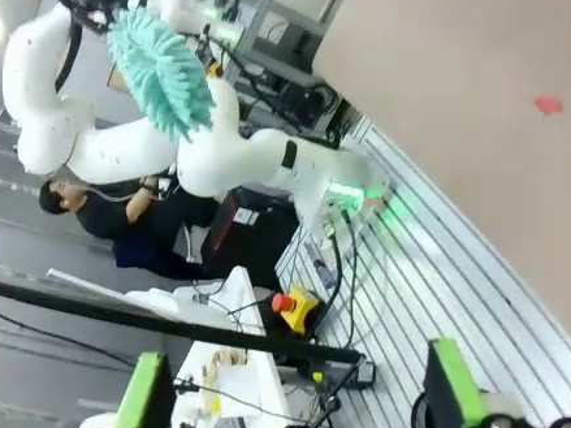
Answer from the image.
i need the depth for the spot at pixel column 379, row 139
Approximately 99.6 cm.
From where this photo was taken, how far away is the spot at pixel column 212, row 154?
Approximately 81.0 cm.
Could you estimate how far the spot at pixel column 303, row 194 is from the camera?
Approximately 95.9 cm.
Between the spot at pixel column 379, row 139 and the spot at pixel column 302, row 125, what's the distance?
Approximately 159.6 cm.
The spot at pixel column 376, row 254 closer than the spot at pixel column 302, row 125? True or false?
True.
distance camera the spot at pixel column 496, row 243
Approximately 48.9 cm.
What is the depth value of the spot at pixel column 338, row 242?
Approximately 98.0 cm.
